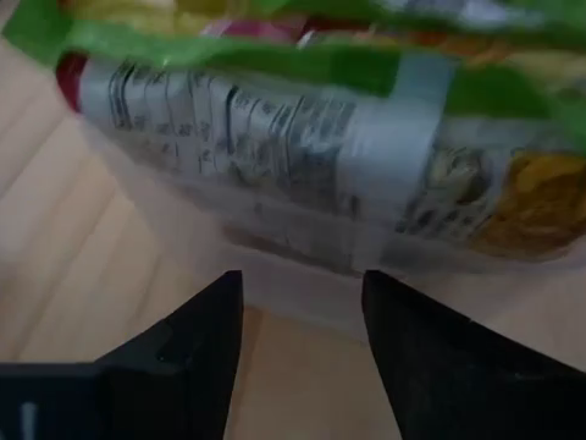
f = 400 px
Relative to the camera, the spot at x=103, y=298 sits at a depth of 0.160 m.
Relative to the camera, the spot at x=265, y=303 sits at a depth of 0.162 m.
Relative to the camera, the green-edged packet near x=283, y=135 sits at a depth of 0.073 m.
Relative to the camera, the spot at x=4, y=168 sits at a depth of 0.202 m.
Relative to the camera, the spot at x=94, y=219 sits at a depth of 0.184 m.
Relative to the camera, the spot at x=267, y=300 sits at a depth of 0.162 m.
